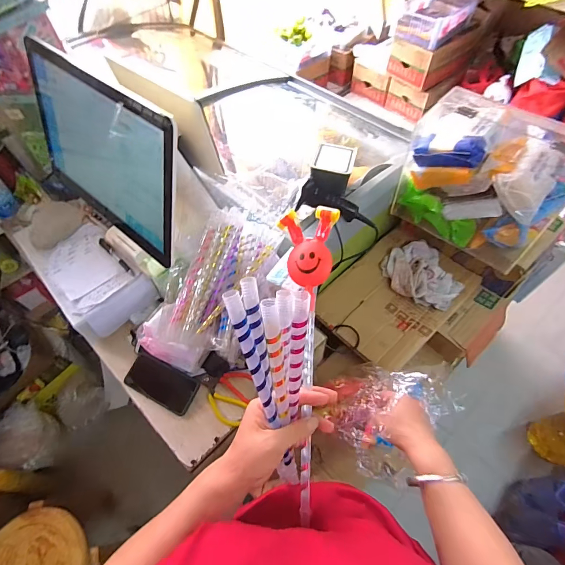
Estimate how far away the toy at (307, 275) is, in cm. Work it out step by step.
Endpoints: (331, 208), (301, 523)
Physical span: about 36.7 cm
Apparent span = sqrt((331 - 301)^2 + (523 - 208)^2) = 316 px
Focal length: about 350 px
Distance from the camera = focal length * physical span / apparent span = 350 * 36.7 / 316 = 40.6 cm
